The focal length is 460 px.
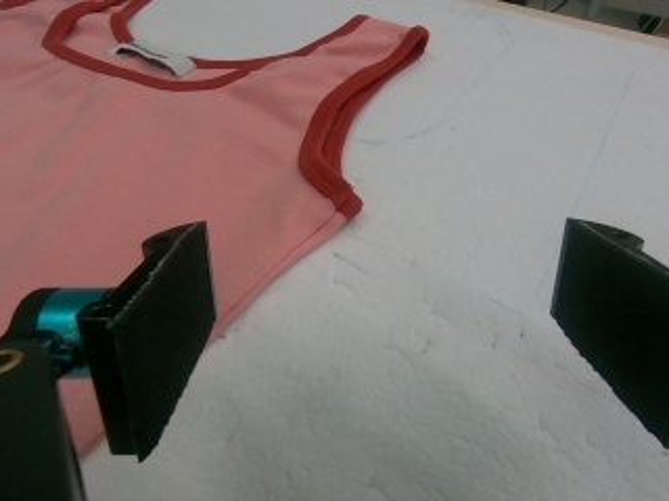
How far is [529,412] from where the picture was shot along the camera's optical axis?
4.72 inches

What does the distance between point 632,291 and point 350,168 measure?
5.27 inches

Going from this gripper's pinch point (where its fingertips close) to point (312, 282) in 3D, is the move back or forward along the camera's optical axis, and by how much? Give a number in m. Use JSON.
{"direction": "forward", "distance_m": 0.040}

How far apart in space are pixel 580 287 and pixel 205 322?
0.249ft

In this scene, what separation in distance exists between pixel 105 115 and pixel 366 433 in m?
0.190

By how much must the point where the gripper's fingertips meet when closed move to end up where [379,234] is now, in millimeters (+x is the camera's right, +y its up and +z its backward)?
(7, 12, -55)

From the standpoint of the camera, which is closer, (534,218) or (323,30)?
(534,218)

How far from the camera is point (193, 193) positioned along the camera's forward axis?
178 mm

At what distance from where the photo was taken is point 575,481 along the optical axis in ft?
0.354

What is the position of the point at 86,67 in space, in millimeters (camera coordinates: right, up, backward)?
(-136, 101, -250)

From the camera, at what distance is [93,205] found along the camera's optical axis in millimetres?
170

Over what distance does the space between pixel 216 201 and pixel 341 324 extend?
2.83 inches

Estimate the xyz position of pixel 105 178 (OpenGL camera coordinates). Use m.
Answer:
(-0.092, 0.029, -0.183)

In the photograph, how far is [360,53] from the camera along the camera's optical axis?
25.3 cm

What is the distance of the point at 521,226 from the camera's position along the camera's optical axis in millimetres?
169

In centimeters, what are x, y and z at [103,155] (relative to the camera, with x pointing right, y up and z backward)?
(-9.9, 4.1, -19.4)

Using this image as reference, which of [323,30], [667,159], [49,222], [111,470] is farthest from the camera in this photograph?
[323,30]

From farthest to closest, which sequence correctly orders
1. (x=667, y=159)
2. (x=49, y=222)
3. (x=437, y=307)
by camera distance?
(x=667, y=159) → (x=49, y=222) → (x=437, y=307)

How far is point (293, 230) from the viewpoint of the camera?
0.165 m

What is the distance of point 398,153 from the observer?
0.200 metres

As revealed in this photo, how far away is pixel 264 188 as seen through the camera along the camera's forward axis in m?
0.180

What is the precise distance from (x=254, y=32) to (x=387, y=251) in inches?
7.94

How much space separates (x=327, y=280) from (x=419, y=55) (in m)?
0.174

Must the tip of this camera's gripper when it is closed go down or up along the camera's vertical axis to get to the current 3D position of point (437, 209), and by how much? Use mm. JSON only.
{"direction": "up", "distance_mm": 22}

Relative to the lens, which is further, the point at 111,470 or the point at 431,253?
the point at 431,253

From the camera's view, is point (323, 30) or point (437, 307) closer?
point (437, 307)

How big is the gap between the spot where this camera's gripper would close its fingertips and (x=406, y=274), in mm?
45
